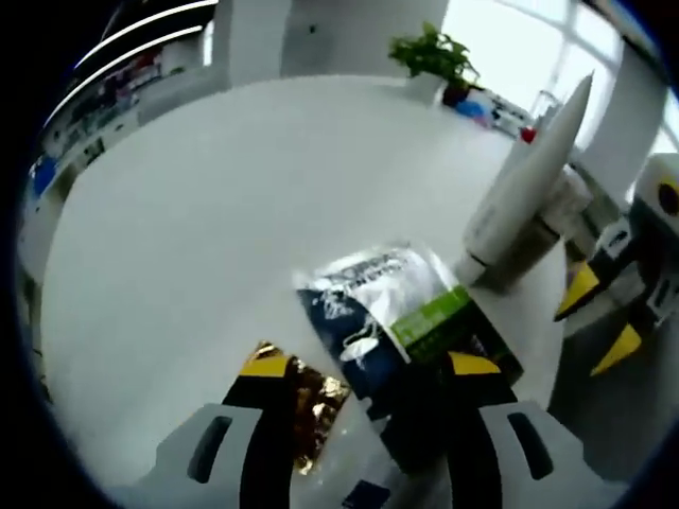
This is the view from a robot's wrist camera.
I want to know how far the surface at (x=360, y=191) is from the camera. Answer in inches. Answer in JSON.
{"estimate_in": 9}
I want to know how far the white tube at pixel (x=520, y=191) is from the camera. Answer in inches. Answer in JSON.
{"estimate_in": 4}
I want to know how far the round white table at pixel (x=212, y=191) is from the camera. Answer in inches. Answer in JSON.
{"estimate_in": 8}
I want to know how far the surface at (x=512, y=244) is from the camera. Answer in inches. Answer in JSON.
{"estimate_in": 5}
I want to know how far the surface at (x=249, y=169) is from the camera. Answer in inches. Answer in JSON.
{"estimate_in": 9}
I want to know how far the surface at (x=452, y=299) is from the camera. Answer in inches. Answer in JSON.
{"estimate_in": 6}
